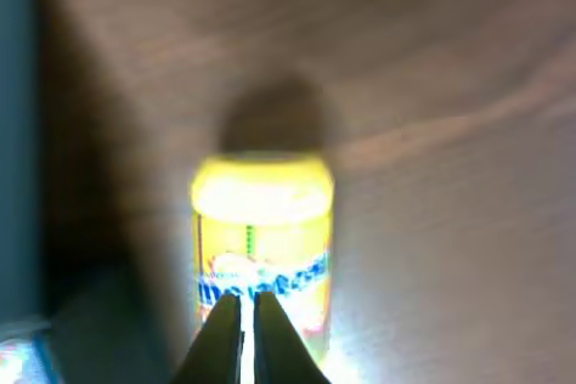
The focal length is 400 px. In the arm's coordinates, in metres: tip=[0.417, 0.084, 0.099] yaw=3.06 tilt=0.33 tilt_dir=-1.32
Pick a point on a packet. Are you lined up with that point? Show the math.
Packet: pixel (261, 224)
Spot straight below the gripper: (258, 253)
Offset right in the picture ≈ 0.001 m
Offset up in the picture ≈ 0.011 m
Picture right, in the arm's axes = (cos(yaw), sin(yaw)) = (cos(3.06), sin(3.06)) = (-0.997, 0.082)
Picture up, in the arm's axes = (-sin(yaw), cos(yaw)) = (-0.082, -0.997)
Move = offset right * picture right + offset up * picture up = 0.001 * (-0.997, 0.082) + 0.011 * (-0.082, -0.997) = (-0.002, -0.011) m
Goal = tip + move = (0.417, 0.084) + (-0.002, -0.011) = (0.415, 0.073) m
Length of the move = sqrt((-0.002)^2 + (-0.011)^2) = 0.011 m
Lined up (within 0.02 m)? 0.011 < 0.02, so yes
